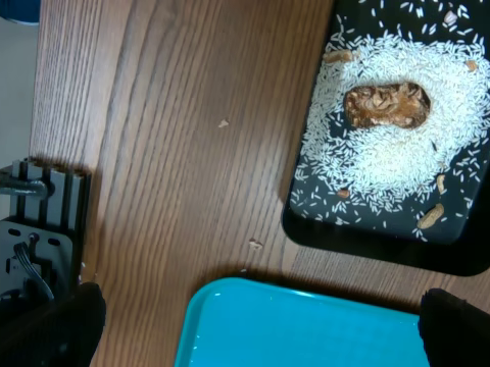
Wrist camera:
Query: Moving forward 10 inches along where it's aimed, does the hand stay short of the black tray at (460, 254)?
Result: no
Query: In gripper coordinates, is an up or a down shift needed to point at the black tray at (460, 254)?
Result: down
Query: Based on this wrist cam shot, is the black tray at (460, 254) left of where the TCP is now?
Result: no
